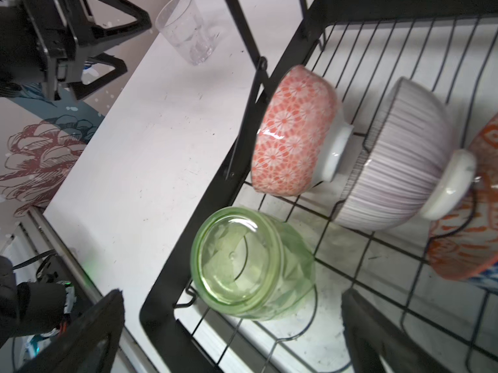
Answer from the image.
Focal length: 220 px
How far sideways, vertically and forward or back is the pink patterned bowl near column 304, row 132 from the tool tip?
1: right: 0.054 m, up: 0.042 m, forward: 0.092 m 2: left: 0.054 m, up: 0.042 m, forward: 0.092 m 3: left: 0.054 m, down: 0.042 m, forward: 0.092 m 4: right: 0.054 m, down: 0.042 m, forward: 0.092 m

1

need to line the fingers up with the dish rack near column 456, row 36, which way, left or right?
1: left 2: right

2

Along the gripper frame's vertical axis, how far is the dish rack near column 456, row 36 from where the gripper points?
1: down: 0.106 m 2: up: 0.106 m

2

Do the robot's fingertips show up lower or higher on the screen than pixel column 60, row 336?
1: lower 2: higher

2

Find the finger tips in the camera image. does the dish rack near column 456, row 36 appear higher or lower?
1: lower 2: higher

2

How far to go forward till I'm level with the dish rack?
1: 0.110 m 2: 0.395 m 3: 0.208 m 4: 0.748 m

3

